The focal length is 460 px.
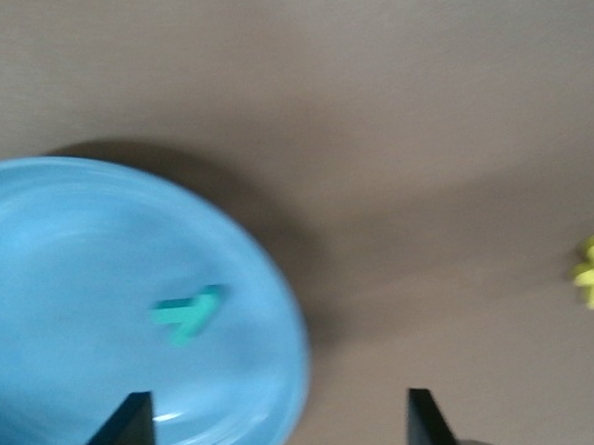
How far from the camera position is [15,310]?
0.226 metres

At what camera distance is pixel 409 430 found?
14.2 centimetres

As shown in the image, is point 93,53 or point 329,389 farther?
point 329,389

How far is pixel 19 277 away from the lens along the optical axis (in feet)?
0.722

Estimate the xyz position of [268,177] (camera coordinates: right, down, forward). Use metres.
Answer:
(-0.013, -0.020, 0.207)

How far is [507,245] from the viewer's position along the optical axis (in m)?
0.217

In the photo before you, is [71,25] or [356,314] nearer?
[71,25]

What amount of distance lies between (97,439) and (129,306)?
0.360 feet

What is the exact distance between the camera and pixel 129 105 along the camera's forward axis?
0.645ft

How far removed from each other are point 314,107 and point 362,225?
0.193 ft

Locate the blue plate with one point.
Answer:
[72, 331]

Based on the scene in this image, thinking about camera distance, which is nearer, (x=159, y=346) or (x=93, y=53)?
(x=93, y=53)

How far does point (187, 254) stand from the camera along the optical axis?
0.214 metres

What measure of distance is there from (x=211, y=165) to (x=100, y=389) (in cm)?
13.7

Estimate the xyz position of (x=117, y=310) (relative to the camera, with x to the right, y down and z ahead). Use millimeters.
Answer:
(-88, 43, 226)

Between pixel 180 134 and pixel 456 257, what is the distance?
0.141 meters

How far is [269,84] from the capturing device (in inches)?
7.59

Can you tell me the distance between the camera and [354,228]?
8.47 inches
